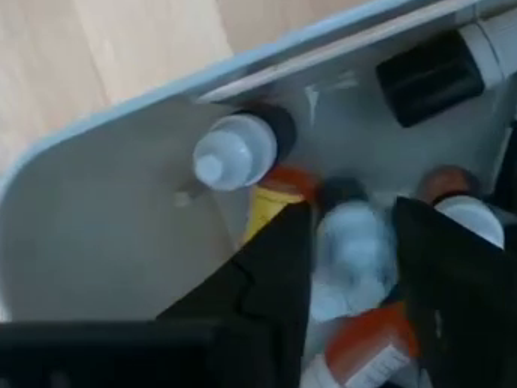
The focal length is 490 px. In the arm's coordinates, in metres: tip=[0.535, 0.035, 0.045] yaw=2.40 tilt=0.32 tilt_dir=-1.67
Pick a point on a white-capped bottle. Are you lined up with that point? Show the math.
White-capped bottle: pixel (349, 236)
Spot straight below the gripper: (349, 212)
Error right in the picture ≈ 0.002 m
Error up in the picture ≈ -0.002 m
Picture right, in the arm's axes = (cos(yaw), sin(yaw)) = (cos(2.40), sin(2.40)) = (-0.737, 0.675)
Picture up, in the arm's axes = (-sin(yaw), cos(yaw)) = (-0.675, -0.737)
Move = error right × picture right + error up × picture up = 0.002 × (-0.737, 0.675) + (-0.002) × (-0.675, -0.737) = (0.000, 0.003) m
New position = tip + move = (0.535, 0.035) + (0.000, 0.003) = (0.535, 0.038) m
Distance to move = √(0.000² + 0.003²) = 0.003 m
Lined up (within 0.02 m)? 0.003 < 0.02, so yes
